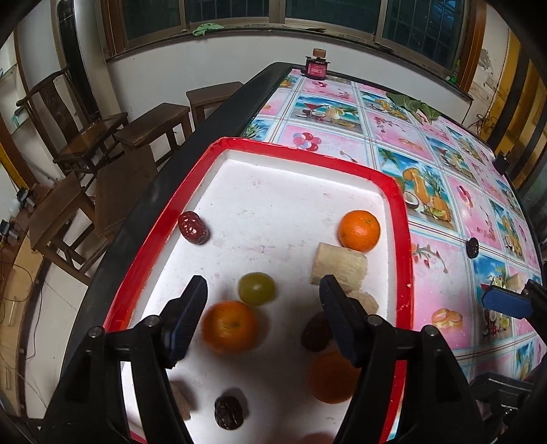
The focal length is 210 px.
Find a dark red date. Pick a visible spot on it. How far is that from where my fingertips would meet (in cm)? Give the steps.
Where the fingertips would meet: at (262, 278), depth ≈ 13.1 cm
Dark red date: at (192, 227), depth ≈ 16.6 cm
Forward = object depth − fingertip depth = 16.6 − 13.1 = 3.5 cm
Right of the fingertips ≈ -5.7 cm
Down from the fingertips ≈ -3.2 cm
Distance = √(forward² + right² + down²) = √(3.5² + (-5.7)² + (-3.2)²) = 7.4 cm
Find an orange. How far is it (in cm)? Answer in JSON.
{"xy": [359, 227], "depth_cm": 15.4}
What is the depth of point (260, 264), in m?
0.166
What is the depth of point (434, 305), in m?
0.143
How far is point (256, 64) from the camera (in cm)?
105.1
